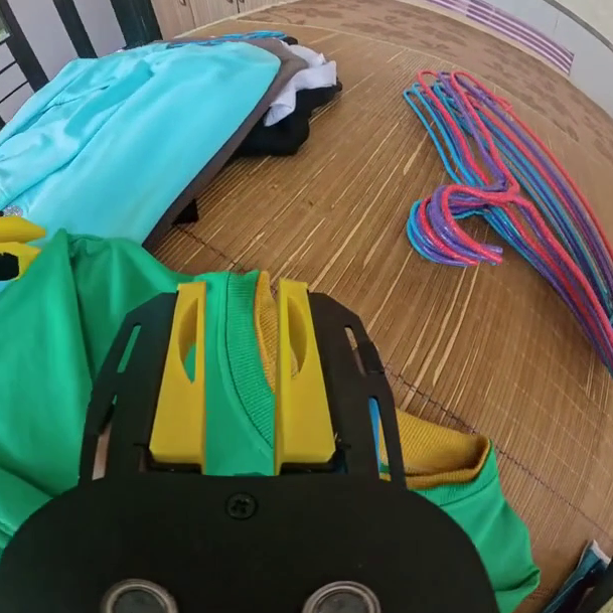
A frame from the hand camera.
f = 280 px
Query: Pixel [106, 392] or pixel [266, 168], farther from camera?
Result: Pixel [266, 168] lies farther out.
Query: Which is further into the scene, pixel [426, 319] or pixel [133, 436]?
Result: Pixel [426, 319] is the more distant one.
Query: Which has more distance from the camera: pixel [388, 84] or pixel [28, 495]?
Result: That's pixel [388, 84].
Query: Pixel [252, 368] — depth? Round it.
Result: 19cm or so.
